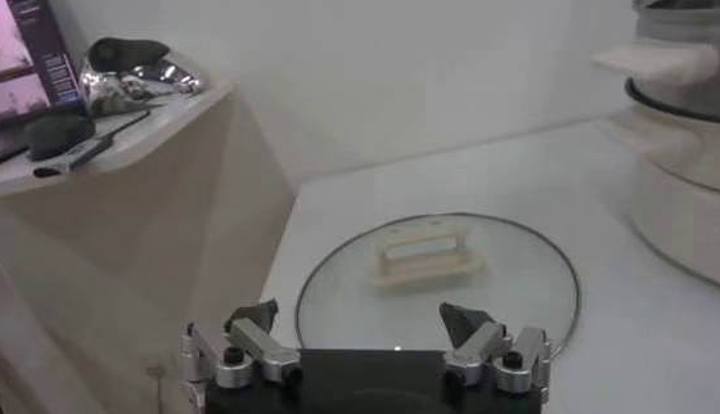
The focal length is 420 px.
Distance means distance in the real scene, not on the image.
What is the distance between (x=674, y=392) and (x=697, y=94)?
8.27 inches

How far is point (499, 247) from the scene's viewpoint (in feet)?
1.564

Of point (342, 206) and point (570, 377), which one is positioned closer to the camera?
point (570, 377)

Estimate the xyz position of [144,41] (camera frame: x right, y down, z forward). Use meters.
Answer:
(-0.340, -0.260, 0.650)

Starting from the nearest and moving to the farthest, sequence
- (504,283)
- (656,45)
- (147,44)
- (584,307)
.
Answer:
(656,45)
(584,307)
(504,283)
(147,44)

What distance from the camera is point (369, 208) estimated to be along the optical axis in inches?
24.72

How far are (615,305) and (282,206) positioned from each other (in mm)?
587

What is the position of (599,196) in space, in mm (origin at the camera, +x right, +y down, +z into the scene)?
(287, -13, 514)

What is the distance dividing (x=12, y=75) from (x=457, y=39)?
74.2 cm

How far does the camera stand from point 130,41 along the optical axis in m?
0.646

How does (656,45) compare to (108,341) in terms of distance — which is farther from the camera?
(108,341)

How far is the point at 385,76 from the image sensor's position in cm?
69.3

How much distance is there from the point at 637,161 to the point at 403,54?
15.11 inches

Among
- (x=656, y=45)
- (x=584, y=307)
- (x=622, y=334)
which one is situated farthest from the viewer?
(x=584, y=307)

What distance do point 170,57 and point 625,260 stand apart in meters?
0.667

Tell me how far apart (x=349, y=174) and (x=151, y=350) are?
702mm

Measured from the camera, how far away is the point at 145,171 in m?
0.797

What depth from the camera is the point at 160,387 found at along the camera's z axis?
1.089 meters

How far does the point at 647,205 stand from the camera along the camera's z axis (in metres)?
0.403

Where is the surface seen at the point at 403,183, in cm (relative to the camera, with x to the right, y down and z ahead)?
(6.7, -3.8, 67.3)

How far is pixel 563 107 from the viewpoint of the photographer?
2.299 ft

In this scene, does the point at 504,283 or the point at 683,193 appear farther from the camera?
the point at 504,283

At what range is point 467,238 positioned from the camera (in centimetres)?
50.4
